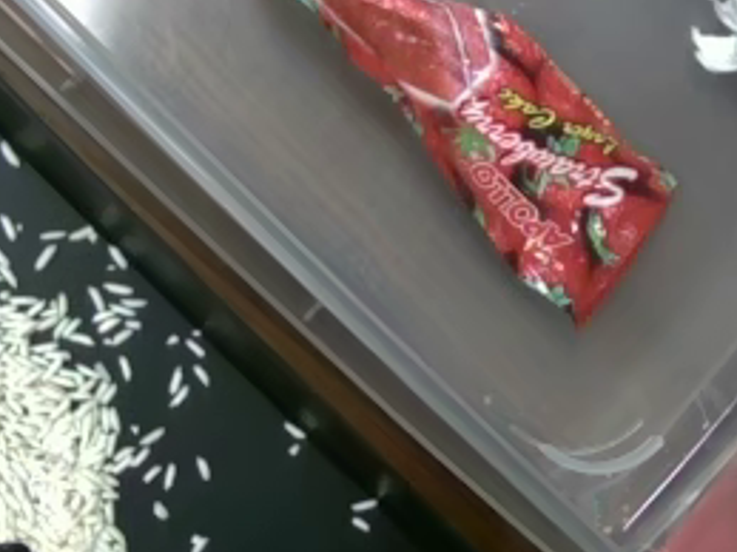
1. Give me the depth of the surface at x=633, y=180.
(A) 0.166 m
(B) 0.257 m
(B) 0.257 m
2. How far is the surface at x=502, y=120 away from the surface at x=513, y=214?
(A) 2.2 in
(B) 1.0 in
(B) 1.0 in
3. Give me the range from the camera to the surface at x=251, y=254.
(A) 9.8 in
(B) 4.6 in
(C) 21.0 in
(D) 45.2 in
(A) 9.8 in
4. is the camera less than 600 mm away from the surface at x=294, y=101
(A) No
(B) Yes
(B) Yes
